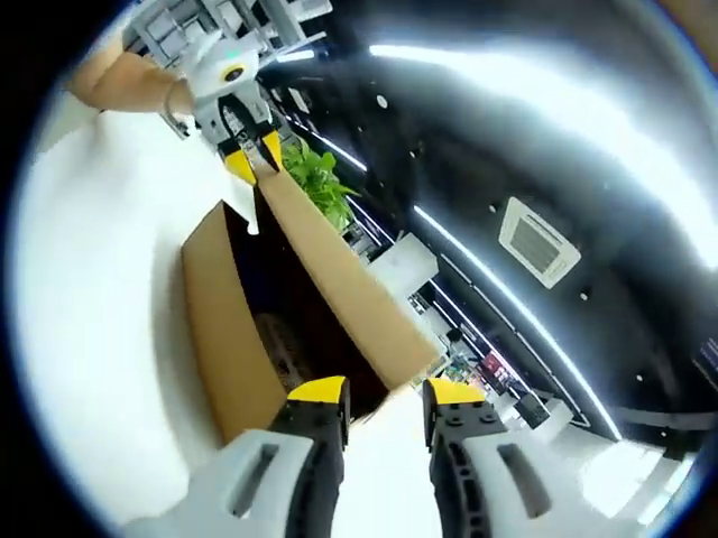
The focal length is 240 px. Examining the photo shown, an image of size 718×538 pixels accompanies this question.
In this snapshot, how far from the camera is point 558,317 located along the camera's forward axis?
2629 millimetres

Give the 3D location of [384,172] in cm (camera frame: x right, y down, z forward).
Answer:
(10.0, -201.9, 440.2)

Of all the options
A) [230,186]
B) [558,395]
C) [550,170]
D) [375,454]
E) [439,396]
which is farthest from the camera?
[558,395]

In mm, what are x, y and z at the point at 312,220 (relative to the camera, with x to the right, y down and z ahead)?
(-60, -47, 201)

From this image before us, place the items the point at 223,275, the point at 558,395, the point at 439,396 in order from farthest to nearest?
the point at 558,395 > the point at 223,275 > the point at 439,396

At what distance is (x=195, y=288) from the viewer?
7.93 inches

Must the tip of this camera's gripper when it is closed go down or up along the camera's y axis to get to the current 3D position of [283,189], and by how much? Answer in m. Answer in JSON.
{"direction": "up", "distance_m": 0.144}

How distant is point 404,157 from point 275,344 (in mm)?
3839

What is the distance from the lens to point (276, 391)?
130 mm

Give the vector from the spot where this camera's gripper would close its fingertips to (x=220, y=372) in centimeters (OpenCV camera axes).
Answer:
(-14.4, 2.8, 2.3)

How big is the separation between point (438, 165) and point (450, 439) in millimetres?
3386

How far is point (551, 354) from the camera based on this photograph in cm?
327.7

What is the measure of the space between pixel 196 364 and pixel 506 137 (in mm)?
2485

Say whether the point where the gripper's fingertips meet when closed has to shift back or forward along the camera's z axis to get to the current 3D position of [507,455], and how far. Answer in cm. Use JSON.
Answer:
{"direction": "back", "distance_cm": 8.1}

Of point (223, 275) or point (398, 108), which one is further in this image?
point (398, 108)

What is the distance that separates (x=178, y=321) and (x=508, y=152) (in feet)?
8.31

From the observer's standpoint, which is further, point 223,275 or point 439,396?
point 223,275

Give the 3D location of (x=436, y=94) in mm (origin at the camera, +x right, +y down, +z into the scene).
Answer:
(627, -1945, 1967)

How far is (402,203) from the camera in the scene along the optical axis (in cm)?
479.2

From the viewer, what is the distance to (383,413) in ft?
1.58

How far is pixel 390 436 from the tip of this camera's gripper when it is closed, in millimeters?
396

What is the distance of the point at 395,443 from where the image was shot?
15.33 inches

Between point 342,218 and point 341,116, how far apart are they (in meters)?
4.32

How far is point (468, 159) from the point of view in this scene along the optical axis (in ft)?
7.86

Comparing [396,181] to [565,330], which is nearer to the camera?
[565,330]

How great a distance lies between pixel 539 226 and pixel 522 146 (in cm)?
81.2

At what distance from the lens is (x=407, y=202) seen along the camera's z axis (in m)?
4.54
